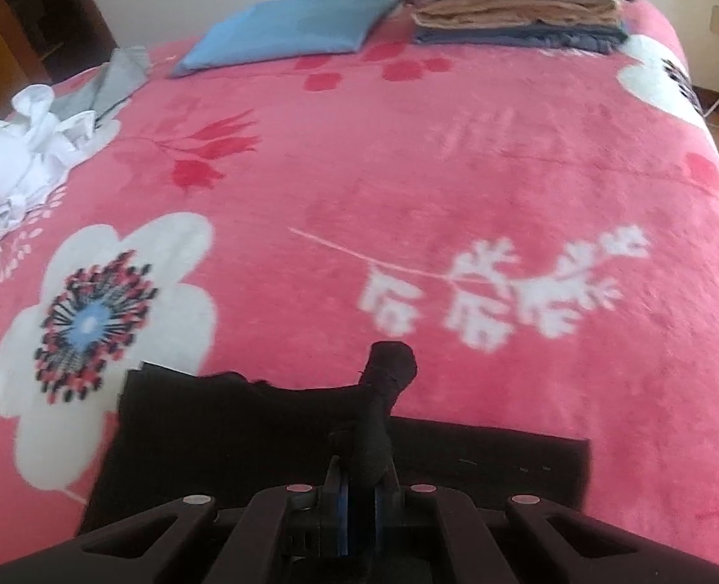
Operator: Is the separation between the spot at 611,557 and the camera under 0.1 metres? Yes or no?
Robot: yes
Operator: Looking at this photo, is the spot at 249,110 farther from the camera than the spot at 575,442? Yes or no?
Robot: yes
Operator: If I'm looking through this camera, how far away is the spot at 273,271?
Robot: 0.309 metres
Operator: Give an estimate of the distance between the spot at 249,110 and the spot at 664,456.
Robot: 0.479 metres
Operator: In terms of distance from the camera, by what margin does the spot at 34,361 exceed the spot at 664,456?
Robot: 0.147 metres
Operator: what is distance of the spot at 545,520 to the camera
Robot: 0.072 metres
